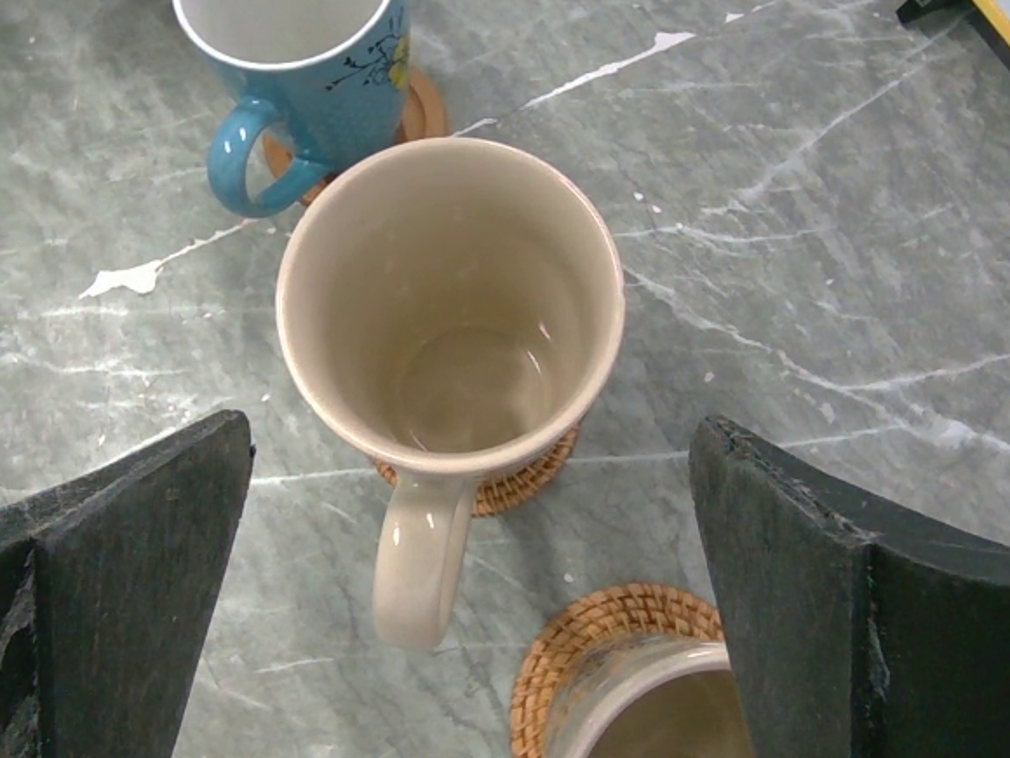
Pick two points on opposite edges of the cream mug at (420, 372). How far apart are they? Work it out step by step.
True size ≈ 8.2 cm
Edges: (278, 282), (545, 452)
Apparent size = √((545 − 278)² + (452 − 282)²) = 317 px
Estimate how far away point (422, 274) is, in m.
0.26
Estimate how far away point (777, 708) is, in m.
0.10
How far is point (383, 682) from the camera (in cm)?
30.6
